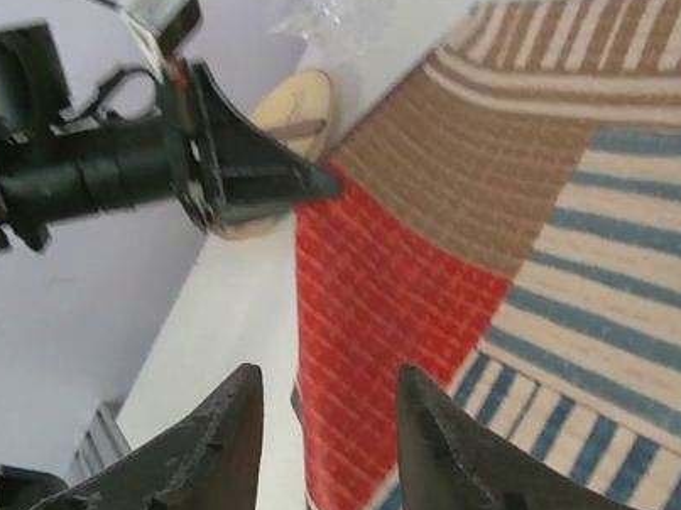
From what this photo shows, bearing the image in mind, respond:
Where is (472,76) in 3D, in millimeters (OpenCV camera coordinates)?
(101, -136, 517)

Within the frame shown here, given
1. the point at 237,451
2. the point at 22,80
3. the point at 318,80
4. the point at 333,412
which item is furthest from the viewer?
the point at 318,80

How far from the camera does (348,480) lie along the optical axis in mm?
408

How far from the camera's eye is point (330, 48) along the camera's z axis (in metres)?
0.758

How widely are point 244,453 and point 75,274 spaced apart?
0.730 metres

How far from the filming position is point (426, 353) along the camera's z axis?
0.418m

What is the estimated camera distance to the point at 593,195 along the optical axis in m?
0.376

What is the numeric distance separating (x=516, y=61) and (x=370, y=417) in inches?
10.72

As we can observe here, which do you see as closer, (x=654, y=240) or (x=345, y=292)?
(x=654, y=240)

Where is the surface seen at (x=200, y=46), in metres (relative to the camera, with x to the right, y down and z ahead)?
(-0.164, -0.243, 0.789)

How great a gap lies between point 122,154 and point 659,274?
300 mm

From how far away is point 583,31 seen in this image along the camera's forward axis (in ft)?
1.448

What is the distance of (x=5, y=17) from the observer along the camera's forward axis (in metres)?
0.689

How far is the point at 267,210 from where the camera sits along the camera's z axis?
1.445 feet

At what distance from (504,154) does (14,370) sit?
2.026 ft

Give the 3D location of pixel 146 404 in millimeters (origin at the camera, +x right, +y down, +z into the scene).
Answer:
(-216, 166, 725)

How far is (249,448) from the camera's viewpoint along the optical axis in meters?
0.114

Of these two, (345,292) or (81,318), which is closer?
(345,292)

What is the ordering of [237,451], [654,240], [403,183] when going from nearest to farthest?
[237,451], [654,240], [403,183]

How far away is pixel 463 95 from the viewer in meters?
0.517

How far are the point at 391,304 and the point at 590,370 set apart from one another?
0.158 metres

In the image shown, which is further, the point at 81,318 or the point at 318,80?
the point at 81,318

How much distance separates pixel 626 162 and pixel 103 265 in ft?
2.002
